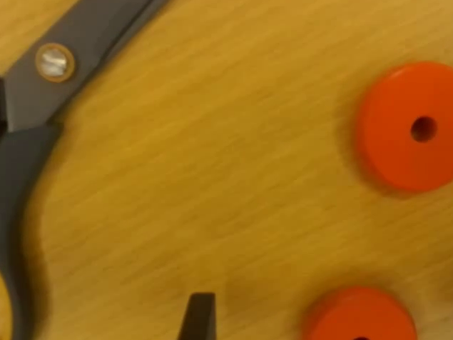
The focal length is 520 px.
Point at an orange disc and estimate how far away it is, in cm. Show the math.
Location: (419, 128)
Edges: (419, 63), (419, 191)
Span in pixels = 191 − 63 = 128 px
Real span ≈ 3.6 cm
Distance = focal length × real span ÷ span in pixels = 520 × 3.6 ÷ 128 = 14.6 cm
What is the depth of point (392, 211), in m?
0.167
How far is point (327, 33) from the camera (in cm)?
15.1
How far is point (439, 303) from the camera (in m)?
0.177
